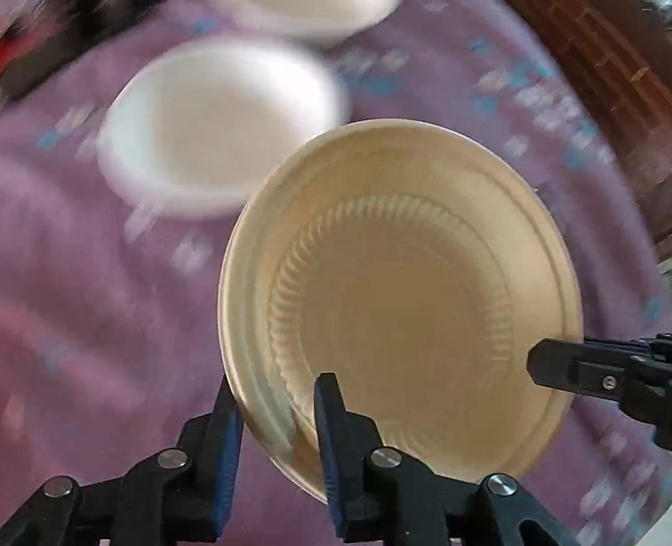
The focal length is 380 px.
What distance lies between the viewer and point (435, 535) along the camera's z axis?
0.05m

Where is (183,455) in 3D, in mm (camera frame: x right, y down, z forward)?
(-32, 40, 71)

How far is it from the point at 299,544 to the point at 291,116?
9.52 inches

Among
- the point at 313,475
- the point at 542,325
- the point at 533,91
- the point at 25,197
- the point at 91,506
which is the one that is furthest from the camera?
the point at 533,91

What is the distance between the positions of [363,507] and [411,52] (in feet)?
1.11

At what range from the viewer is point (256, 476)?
166mm

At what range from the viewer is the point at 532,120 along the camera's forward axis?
28.7 cm

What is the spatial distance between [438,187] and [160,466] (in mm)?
138

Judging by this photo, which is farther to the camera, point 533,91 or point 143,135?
point 533,91

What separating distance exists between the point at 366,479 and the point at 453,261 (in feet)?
0.35

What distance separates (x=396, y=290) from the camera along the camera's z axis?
5.94 inches

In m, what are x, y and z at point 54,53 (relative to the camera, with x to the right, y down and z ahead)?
(-0.248, -0.209, 0.234)

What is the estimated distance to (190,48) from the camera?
202 millimetres

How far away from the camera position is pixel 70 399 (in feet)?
0.52

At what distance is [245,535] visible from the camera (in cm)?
15.4

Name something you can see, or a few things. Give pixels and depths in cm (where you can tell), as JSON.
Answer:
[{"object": "dark wooden cabinet", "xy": [586, 52]}, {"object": "white round foam plate", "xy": [220, 128], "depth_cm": 22.3}, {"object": "ribbed inner ring", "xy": [406, 294]}]

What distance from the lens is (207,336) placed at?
0.612 feet

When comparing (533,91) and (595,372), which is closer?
(595,372)
